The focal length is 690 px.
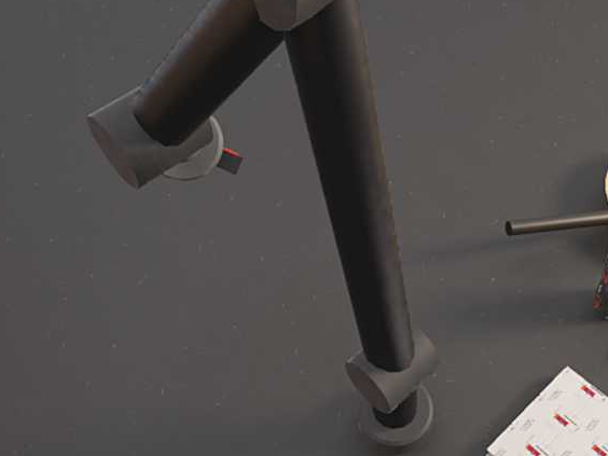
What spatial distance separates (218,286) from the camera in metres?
1.040

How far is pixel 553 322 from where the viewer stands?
3.045ft

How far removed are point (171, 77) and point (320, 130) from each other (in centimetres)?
11.9

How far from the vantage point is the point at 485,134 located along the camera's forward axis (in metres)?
1.174

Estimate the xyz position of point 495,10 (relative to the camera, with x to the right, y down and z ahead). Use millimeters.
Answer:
(390, -445, 1394)

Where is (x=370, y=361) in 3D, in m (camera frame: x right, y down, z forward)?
(0.070, 0.141, 0.726)

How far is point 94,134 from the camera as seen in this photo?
0.612 metres

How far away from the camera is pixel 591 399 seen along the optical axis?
82.9 centimetres

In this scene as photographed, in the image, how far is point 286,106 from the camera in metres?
1.280

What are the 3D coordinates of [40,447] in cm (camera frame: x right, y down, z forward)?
(-33.5, 28.1, 91.4)

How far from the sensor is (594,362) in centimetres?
88.3

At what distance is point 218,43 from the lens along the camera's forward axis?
482mm

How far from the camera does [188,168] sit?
747 millimetres
